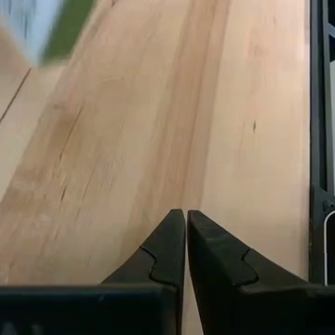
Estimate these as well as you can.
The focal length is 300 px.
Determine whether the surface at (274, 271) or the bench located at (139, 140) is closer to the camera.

the surface at (274, 271)

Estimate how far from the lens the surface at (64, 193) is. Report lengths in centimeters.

10.7cm

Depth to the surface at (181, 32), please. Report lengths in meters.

0.163m

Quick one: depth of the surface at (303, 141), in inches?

7.2in

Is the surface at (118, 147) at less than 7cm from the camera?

nope

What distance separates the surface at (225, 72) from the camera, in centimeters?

17.0cm

